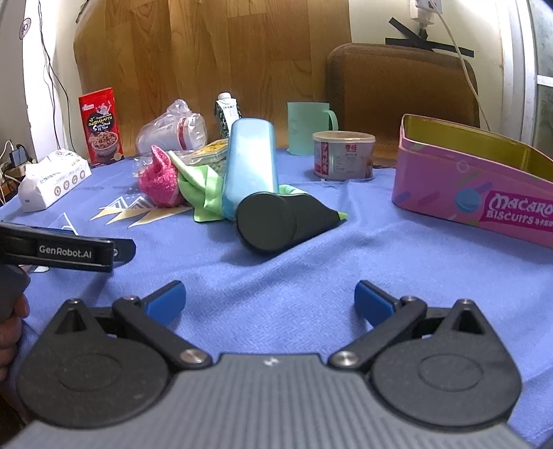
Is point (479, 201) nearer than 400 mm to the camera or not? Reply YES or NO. YES
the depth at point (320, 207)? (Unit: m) I'd say 0.210 m.
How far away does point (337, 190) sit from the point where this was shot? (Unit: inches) Close to 11.2 in.
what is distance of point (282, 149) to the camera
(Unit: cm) Point (282, 149) sits about 49.9 cm away.
